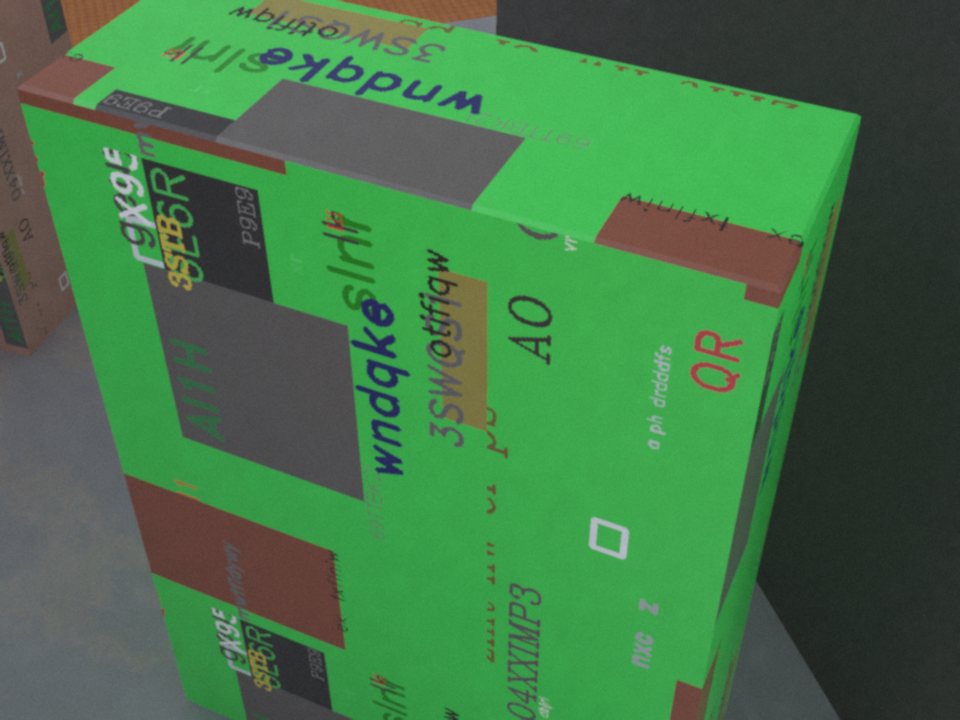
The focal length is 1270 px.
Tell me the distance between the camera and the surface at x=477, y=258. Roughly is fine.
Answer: Maybe 22 centimetres.
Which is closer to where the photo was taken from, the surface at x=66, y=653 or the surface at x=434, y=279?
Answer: The surface at x=434, y=279 is closest.
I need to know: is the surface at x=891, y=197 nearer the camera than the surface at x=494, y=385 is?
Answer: no
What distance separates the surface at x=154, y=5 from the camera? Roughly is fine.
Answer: 27 centimetres.
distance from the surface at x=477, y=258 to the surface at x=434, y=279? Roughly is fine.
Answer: Roughly 1 centimetre in a straight line.
